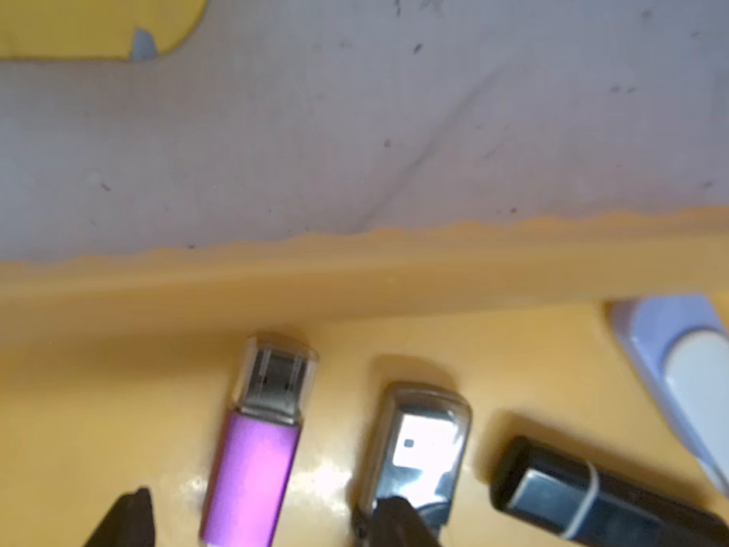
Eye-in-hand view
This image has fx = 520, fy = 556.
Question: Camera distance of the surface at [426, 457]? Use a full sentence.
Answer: The distance between the lens and the surface at [426, 457] is 12.4cm.

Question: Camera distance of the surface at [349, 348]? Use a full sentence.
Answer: The distance between the lens and the surface at [349, 348] is 12.1cm.

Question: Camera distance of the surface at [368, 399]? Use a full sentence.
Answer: The distance between the lens and the surface at [368, 399] is 12.5cm.

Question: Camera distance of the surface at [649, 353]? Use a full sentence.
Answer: The distance between the lens and the surface at [649, 353] is 12.6cm.

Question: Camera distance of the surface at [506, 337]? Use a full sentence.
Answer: The distance between the lens and the surface at [506, 337] is 12.7cm.

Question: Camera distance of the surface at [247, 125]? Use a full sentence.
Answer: The distance between the lens and the surface at [247, 125] is 10.8cm.

